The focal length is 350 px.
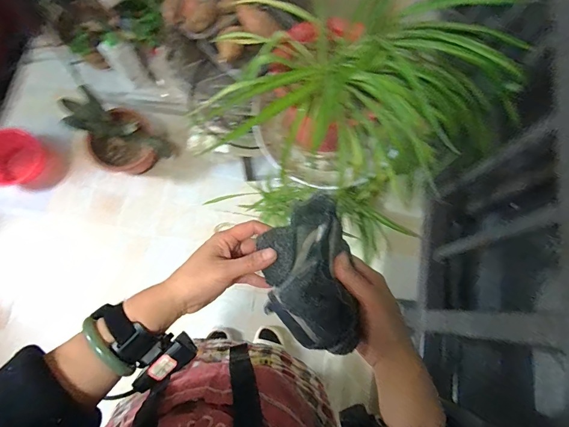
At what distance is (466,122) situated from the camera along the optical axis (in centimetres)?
64.5

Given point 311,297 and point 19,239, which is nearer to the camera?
point 311,297

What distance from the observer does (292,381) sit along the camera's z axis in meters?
0.593

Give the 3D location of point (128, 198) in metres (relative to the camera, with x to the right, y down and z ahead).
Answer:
(-0.675, -0.066, 1.524)

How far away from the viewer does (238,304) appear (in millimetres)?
1431

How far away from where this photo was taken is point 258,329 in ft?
4.551

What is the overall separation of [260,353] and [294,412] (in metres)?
0.291

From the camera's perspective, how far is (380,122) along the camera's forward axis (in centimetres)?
57.9

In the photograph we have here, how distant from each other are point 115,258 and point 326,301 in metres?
1.448

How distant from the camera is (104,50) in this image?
1316 millimetres

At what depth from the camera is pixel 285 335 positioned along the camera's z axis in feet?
4.591

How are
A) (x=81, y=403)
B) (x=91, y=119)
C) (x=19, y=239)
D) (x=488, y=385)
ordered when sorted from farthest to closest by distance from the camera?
(x=19, y=239)
(x=91, y=119)
(x=488, y=385)
(x=81, y=403)

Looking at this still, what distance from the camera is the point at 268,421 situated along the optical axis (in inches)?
15.81

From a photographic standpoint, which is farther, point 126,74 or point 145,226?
point 145,226

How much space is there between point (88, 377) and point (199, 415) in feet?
0.411

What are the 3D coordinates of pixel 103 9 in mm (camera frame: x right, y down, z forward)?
(-692, -777, 1344)

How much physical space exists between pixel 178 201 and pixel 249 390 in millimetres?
1193

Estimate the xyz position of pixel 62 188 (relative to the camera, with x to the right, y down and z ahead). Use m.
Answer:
(-0.959, -0.108, 1.519)

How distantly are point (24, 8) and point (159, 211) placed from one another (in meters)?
1.043

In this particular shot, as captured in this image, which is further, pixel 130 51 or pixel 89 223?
pixel 89 223

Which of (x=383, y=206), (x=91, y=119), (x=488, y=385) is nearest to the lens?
(x=488, y=385)

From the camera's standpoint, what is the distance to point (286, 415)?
17.00 inches

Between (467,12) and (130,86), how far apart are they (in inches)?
49.47
